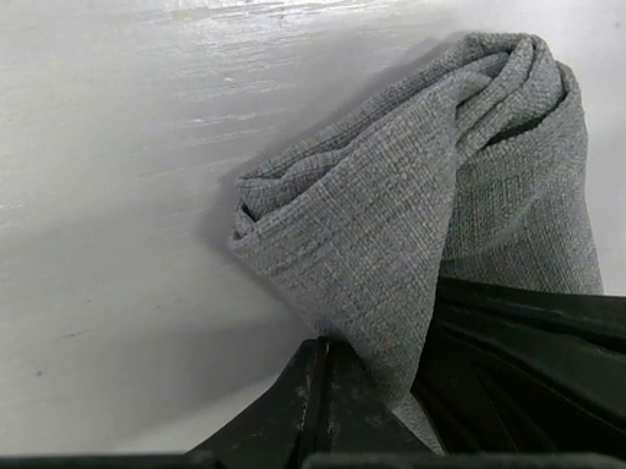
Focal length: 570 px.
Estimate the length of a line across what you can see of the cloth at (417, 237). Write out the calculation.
True size ≈ 8.5 cm
Edge pixels: (316, 329), (579, 91)
Size in the image = sqrt((579 - 316)^2 + (329 - 91)^2) = 355 px
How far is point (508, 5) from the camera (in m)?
0.14
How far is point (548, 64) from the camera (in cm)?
13.2
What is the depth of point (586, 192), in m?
0.18
